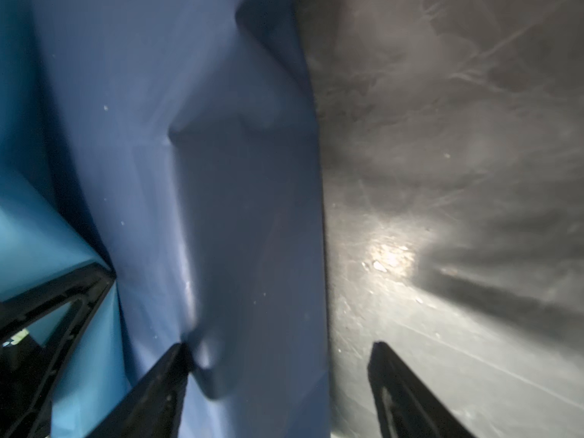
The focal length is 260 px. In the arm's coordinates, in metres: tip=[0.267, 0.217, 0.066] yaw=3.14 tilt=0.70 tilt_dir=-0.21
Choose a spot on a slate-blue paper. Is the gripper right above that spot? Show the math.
Slate-blue paper: pixel (176, 75)
Going straight down, the gripper lands at: (342, 283)
Error right in the image ≈ -0.015 m
Error up in the image ≈ 0.087 m
Image right, in the arm's axes = (cos(yaw), sin(yaw)) = (cos(3.14), sin(3.14)) = (-1.000, 0.002)
Image up, in the arm's axes = (-sin(yaw), cos(yaw)) = (-0.002, -1.000)
Move = error right · image right + error up · image up = -0.015 · (-1.000, 0.002) + 0.087 · (-0.002, -1.000) = (0.015, -0.087) m
Goal = tip + move = (0.267, 0.217) + (0.015, -0.087) = (0.282, 0.130) m
Length of the move = √(0.015² + (-0.087)²) = 0.088 m
Lined up (within 0.02 m)? 0.088 ≥ 0.02, so no
